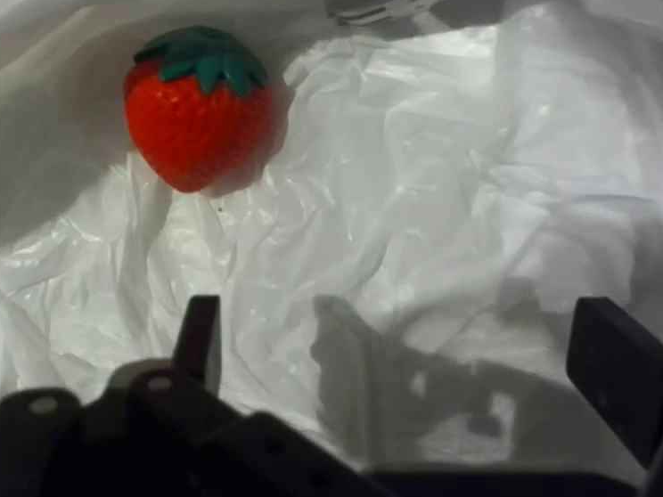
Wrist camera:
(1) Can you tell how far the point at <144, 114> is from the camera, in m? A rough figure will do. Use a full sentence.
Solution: From the viewpoint of this photo, the point at <144, 114> is 0.18 m away.
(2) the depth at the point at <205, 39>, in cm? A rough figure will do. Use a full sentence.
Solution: In camera coordinates, the point at <205, 39> has a depth of 18 cm.
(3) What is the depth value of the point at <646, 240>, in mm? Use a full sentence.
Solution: Along the camera's viewing axis, the point at <646, 240> is 186 mm out.
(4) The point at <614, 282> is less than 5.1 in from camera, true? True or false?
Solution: False.
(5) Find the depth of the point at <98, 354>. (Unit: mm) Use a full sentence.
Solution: Measured from the camera, the point at <98, 354> is 238 mm away.
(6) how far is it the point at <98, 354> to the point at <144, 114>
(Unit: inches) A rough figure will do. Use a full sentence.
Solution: Going straight from the point at <98, 354> to the point at <144, 114> covers 4 in.
